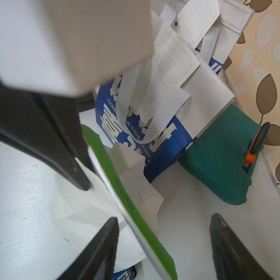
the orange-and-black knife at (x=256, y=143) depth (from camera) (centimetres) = 40.0
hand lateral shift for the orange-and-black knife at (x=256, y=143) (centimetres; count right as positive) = 23.9
